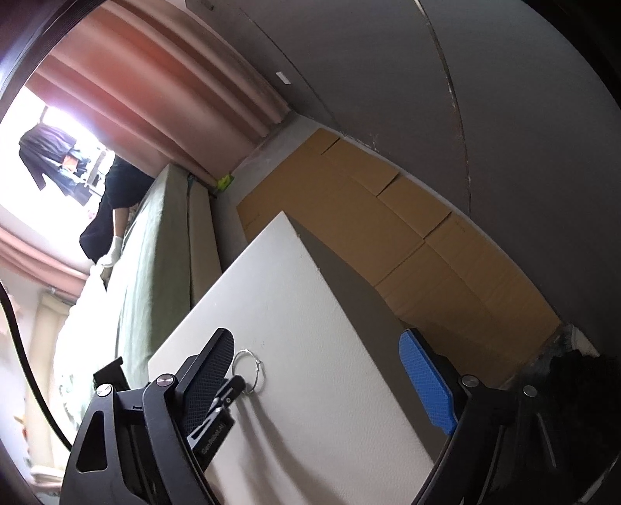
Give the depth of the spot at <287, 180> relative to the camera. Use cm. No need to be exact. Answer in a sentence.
The range from the camera to the spot at <287, 180> is 112 cm.
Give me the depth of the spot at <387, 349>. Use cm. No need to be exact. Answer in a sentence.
From the viewpoint of this photo, the spot at <387, 349> is 21 cm away.
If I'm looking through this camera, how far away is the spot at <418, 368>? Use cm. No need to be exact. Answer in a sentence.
The distance between the lens and the spot at <418, 368> is 9 cm.
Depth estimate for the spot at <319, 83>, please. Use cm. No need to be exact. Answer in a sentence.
The range from the camera to the spot at <319, 83> is 69 cm.
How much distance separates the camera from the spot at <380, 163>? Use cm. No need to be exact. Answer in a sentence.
The distance from the camera to the spot at <380, 163> is 83 cm.
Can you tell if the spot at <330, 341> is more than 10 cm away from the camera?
yes
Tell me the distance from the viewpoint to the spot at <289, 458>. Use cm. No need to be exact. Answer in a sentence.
Along the camera's viewing axis, the spot at <289, 458> is 17 cm out.
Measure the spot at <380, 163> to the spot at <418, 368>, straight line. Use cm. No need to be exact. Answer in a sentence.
Measured point to point, the spot at <380, 163> and the spot at <418, 368> are 88 cm apart.
